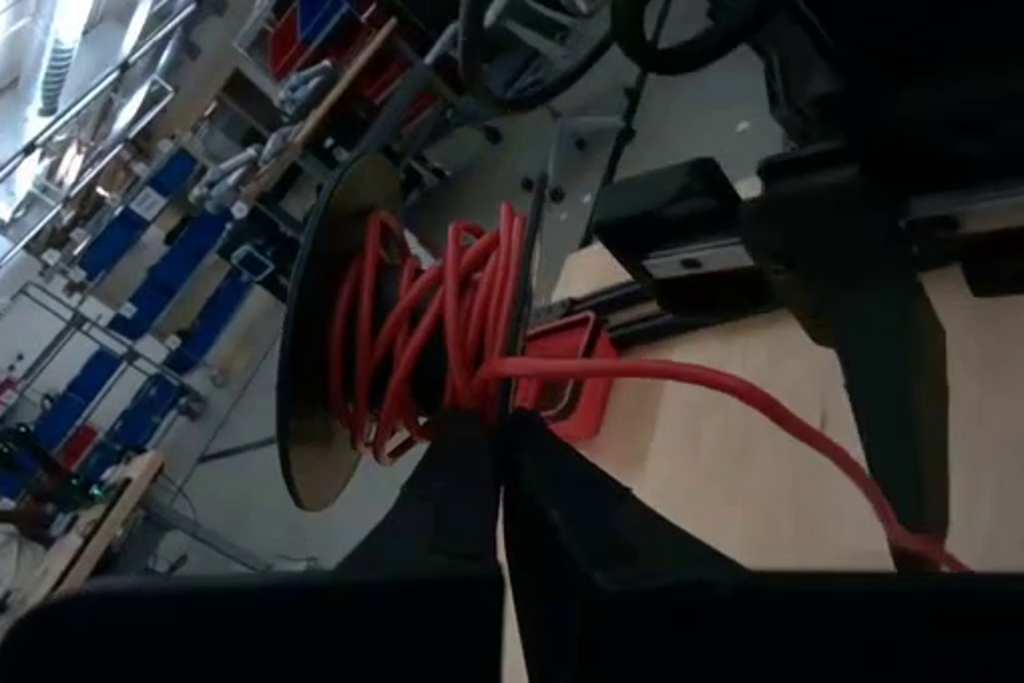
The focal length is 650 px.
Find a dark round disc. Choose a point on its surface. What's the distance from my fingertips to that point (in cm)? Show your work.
Where the fingertips would meet: pixel (512, 440), depth: about 11.0 cm
Dark round disc: pixel (316, 452), depth: about 11.5 cm
Forward = object depth - fingertip depth = 11.5 - 11.0 = 0.5 cm
Right of the fingertips: about -3.4 cm
Down from the fingertips: about 0.3 cm
Total distance = sqrt(forward^2 + right^2 + down^2) = sqrt(0.5^2 + (-3.4)^2 + 0.3^2) = 3.4 cm
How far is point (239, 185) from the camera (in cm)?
382.5
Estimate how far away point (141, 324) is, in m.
4.965
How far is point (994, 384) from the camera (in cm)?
35.2
